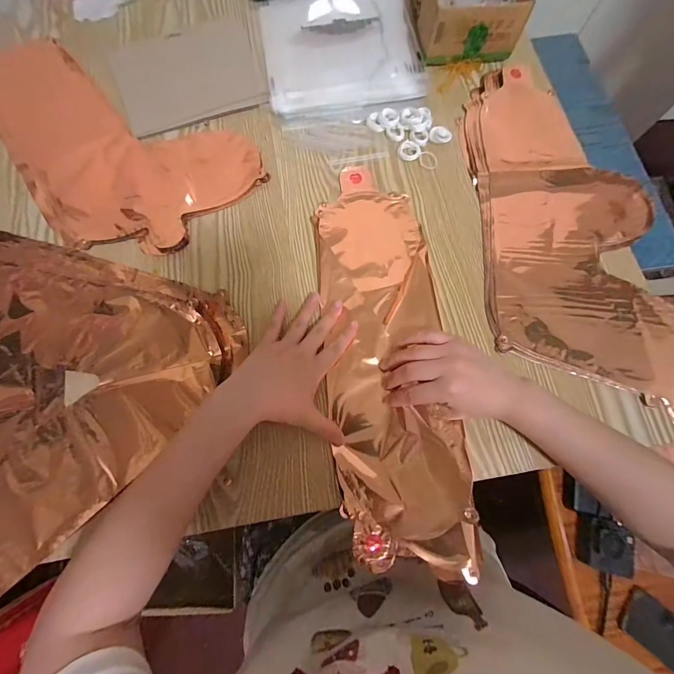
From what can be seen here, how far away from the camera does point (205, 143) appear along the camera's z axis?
1.480ft

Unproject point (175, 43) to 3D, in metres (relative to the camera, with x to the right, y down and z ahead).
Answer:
(-0.243, -0.444, 0.501)

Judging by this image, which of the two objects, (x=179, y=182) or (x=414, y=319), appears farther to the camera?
(x=179, y=182)

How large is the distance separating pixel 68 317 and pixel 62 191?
184 mm

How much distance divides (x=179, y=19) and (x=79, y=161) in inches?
11.26

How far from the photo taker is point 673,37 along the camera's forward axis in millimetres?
941

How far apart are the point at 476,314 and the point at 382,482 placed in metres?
0.210

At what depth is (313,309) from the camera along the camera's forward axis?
39.7cm

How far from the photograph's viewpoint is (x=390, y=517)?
0.336 metres

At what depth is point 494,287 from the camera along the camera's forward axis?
405 mm

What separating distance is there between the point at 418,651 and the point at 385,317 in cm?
28.1

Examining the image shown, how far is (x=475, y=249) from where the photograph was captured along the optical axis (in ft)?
1.380

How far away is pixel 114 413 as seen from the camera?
364 millimetres

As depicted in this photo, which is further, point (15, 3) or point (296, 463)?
point (15, 3)

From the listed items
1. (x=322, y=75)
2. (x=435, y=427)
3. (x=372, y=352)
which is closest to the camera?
(x=435, y=427)

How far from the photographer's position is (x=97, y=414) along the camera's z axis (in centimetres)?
36.7

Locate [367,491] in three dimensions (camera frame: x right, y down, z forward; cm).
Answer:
(2.9, 14.9, 34.4)

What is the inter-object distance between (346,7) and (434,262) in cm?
43.1

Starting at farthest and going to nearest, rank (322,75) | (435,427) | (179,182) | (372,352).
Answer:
(322,75) → (179,182) → (372,352) → (435,427)

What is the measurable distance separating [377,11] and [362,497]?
0.664 m

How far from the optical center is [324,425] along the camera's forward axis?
357 millimetres

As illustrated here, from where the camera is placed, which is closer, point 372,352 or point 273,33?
point 372,352

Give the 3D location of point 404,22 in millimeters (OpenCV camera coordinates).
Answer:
(101, -474, 509)
